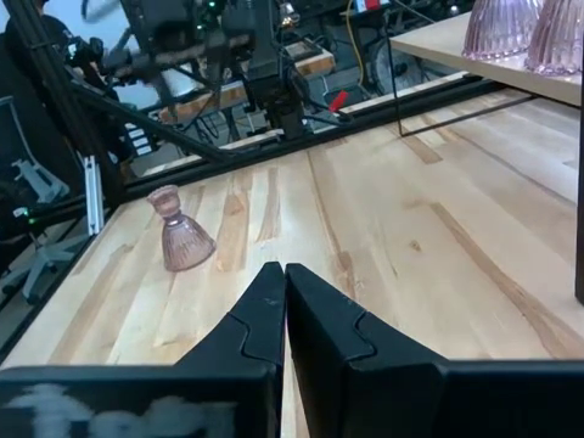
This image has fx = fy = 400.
<question>What is the depth value of the spot at pixel 281,314? Use centimeters.</question>
<answer>7.5 centimetres</answer>
<question>The spot at pixel 157,298 — depth? Use centimeters.</question>
<answer>42.5 centimetres</answer>
<question>The spot at pixel 290,173 or the spot at pixel 510,225, which one's closer?</question>
<answer>the spot at pixel 510,225</answer>
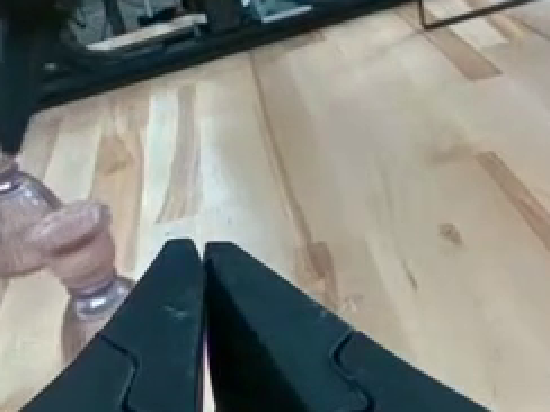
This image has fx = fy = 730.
<question>What is the depth value of the spot at pixel 460,336? Use centimeters.</question>
<answer>33.7 centimetres</answer>
<question>The spot at pixel 332,237 — depth? Use centimeters.</question>
<answer>41.9 centimetres</answer>
<question>The spot at pixel 512,156 or the spot at pixel 163,95, which one's closer?</question>
<answer>the spot at pixel 512,156</answer>
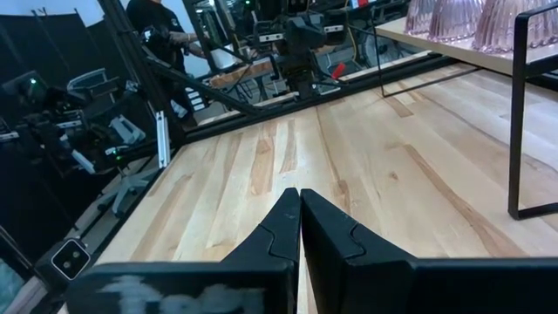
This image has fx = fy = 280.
<question>What is the depth value of the spot at pixel 419,55? Use centimeters.</question>
<answer>71.9 centimetres</answer>
<question>The spot at pixel 181,160 — depth? Use centimeters.</question>
<answer>67.5 centimetres</answer>
<question>The spot at pixel 224,71 or the spot at pixel 30,194, which one's closer?</question>
<answer>the spot at pixel 224,71</answer>
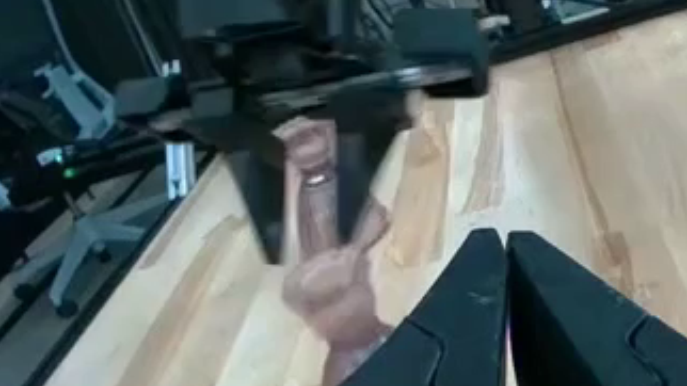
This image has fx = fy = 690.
<question>What is the depth value of the spot at pixel 284,333? Use centimeters.</question>
<answer>43.6 centimetres</answer>
<question>The spot at pixel 566,376 — depth? Use centimeters.</question>
<answer>7.3 centimetres</answer>
<question>The spot at pixel 572,312 or the spot at pixel 679,293, which one's closer?</question>
<answer>the spot at pixel 572,312</answer>
